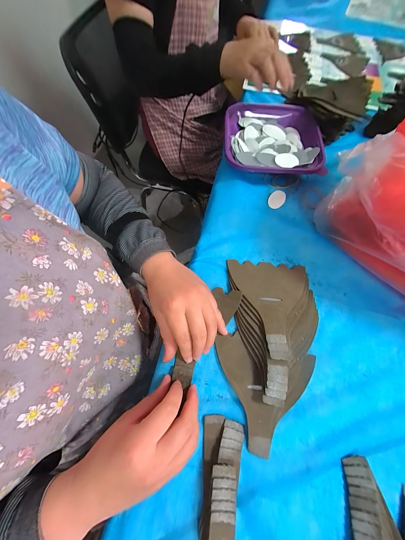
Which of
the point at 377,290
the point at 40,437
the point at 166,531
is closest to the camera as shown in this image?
the point at 40,437

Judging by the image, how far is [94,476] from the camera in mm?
177

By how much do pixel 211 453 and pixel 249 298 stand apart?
0.626ft

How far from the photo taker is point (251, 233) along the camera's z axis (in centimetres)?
34.1

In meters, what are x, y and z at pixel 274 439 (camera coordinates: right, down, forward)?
(0.086, 0.203, 0.233)

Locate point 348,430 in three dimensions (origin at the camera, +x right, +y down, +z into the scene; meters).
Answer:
(0.179, 0.196, 0.239)

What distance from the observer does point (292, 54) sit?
0.613m

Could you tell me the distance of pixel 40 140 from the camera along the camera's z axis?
0.694 ft

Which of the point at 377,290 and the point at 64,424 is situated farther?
the point at 377,290

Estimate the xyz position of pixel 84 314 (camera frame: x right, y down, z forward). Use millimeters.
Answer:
(-125, 47, 207)

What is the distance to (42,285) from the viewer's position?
0.171 m

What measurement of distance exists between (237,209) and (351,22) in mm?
961

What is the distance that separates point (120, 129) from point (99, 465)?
2.834 feet

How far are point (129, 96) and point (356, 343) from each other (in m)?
0.934

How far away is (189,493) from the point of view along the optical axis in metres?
0.215

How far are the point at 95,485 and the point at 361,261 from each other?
0.431 meters

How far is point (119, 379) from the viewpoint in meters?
0.280

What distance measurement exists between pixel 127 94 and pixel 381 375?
989mm

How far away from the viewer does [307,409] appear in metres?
0.248

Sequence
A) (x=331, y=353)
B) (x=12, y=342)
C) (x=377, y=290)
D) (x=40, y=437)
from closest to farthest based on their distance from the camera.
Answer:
(x=12, y=342) → (x=40, y=437) → (x=331, y=353) → (x=377, y=290)

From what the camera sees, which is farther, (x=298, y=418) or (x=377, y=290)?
(x=377, y=290)

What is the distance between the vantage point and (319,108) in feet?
1.303

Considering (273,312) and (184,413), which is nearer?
(184,413)
